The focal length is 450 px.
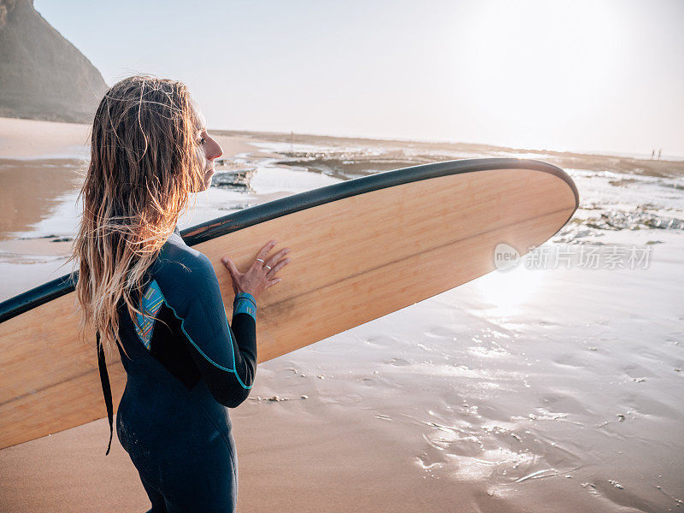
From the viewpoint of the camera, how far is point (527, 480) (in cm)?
204

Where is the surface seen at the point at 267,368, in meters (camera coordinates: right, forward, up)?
(-0.49, 2.99, -0.74)

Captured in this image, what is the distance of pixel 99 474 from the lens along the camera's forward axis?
2.11m

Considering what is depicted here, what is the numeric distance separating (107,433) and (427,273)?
188 centimetres

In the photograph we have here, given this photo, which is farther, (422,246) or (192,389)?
(422,246)

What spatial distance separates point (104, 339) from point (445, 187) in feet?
5.61

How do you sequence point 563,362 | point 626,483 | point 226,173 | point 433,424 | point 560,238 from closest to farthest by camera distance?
point 626,483
point 433,424
point 563,362
point 560,238
point 226,173

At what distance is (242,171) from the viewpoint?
1464 centimetres

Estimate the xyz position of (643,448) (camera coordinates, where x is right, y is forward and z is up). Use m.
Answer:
(1.51, 2.27, -0.96)

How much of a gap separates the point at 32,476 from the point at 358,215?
76.0 inches

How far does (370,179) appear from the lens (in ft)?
6.72

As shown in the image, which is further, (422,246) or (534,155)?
(534,155)

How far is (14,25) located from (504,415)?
102184 mm

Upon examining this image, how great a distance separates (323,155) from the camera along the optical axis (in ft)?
94.6

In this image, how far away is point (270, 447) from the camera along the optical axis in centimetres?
227

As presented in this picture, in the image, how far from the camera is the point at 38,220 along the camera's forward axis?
22.9ft

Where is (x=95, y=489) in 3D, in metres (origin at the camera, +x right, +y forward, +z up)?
(-1.11, 2.03, -1.04)

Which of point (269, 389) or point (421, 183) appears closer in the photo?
point (421, 183)

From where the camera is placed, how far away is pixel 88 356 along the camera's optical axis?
185 centimetres

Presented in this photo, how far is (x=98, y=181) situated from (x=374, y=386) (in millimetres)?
2152

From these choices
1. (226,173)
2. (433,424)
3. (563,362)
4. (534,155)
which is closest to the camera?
(433,424)

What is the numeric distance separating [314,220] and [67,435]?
5.71ft

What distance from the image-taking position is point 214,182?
11.7 m
